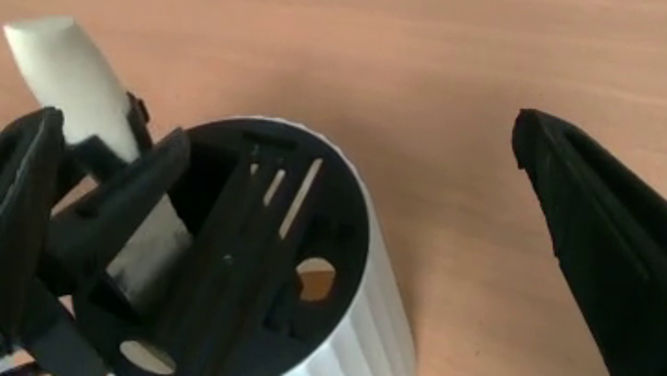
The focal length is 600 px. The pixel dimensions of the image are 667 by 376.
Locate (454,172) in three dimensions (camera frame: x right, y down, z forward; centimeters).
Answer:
(9.8, -1.4, 52.3)

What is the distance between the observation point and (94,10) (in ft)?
2.584

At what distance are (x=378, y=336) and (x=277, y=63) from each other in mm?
414

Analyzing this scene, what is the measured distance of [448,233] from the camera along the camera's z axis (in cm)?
49.4

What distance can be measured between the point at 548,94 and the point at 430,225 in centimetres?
16.6

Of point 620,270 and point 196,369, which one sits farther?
point 196,369

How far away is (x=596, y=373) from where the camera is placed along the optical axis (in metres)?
0.420

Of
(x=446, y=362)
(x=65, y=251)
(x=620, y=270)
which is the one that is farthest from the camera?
(x=446, y=362)

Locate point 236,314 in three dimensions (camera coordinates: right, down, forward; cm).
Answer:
(-4.1, 5.2, 25.4)

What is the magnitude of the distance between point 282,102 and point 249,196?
335mm

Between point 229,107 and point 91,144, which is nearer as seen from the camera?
point 91,144

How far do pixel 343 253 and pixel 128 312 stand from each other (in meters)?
0.097

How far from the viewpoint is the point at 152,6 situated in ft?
2.492

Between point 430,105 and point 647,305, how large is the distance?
1.611 ft

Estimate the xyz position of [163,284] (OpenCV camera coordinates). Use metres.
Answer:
(-0.077, 0.044, 0.268)

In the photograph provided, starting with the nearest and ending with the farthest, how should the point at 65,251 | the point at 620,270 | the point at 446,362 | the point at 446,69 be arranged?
the point at 620,270, the point at 65,251, the point at 446,362, the point at 446,69

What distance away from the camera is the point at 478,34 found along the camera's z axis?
611 mm

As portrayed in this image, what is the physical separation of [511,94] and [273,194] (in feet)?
1.123

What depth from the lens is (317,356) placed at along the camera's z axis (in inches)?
9.58

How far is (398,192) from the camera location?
52.2cm

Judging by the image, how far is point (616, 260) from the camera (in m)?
0.098

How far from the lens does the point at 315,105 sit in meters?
0.599
